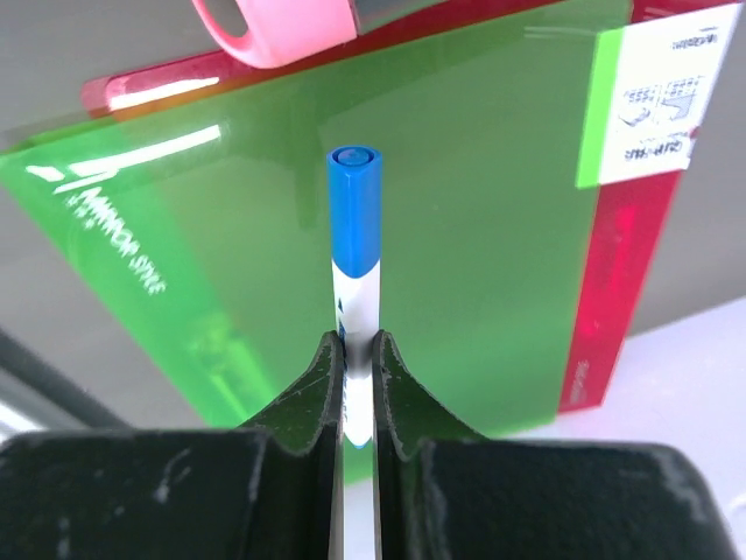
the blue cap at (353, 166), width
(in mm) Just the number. 12
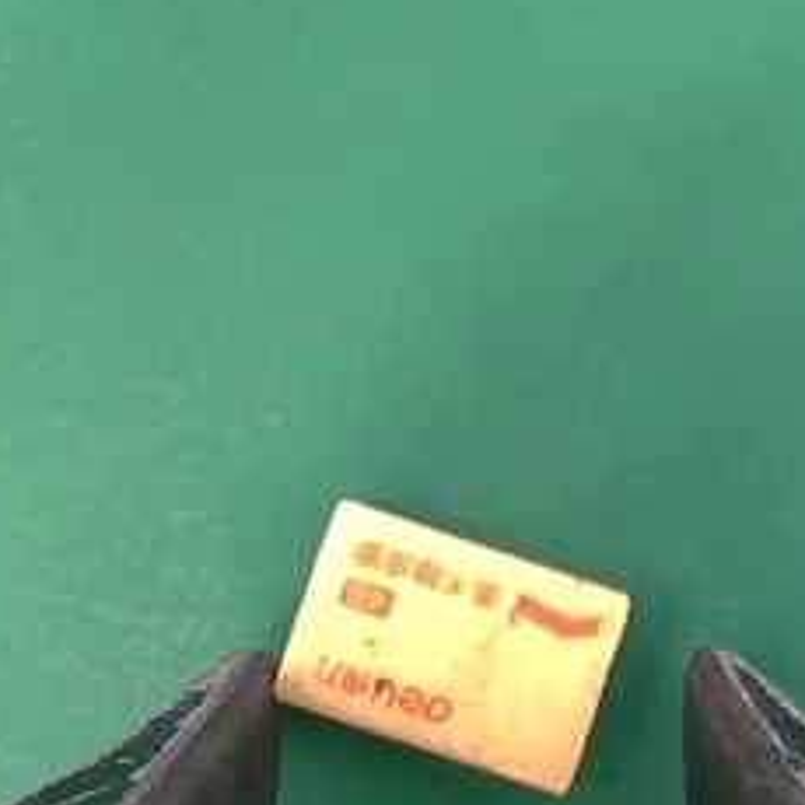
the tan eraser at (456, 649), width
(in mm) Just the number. 21
